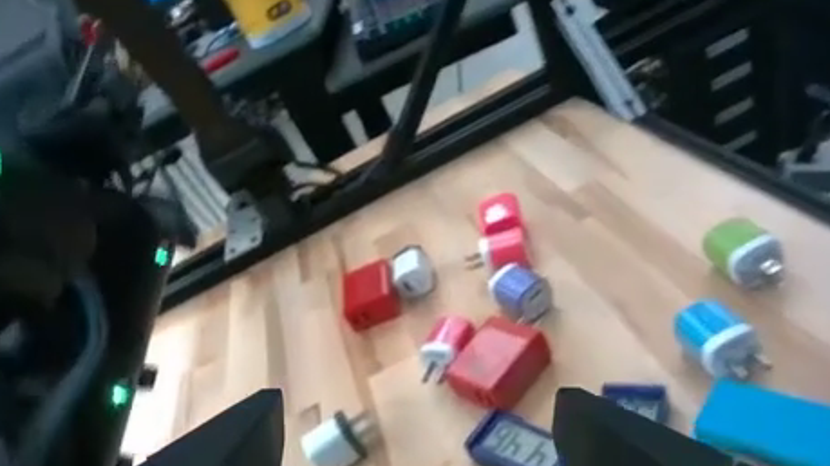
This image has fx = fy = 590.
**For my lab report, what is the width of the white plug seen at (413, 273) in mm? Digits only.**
37

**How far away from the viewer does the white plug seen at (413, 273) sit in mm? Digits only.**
499

